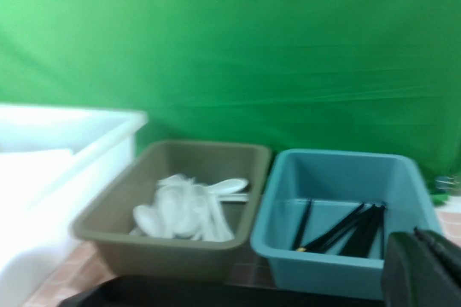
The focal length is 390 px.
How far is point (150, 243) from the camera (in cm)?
46.7
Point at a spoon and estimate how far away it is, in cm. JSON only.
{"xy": [146, 216], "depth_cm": 60.7}
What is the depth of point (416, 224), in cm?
54.7
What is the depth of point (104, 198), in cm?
54.7
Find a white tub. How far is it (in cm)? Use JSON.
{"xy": [34, 242], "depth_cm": 49.8}
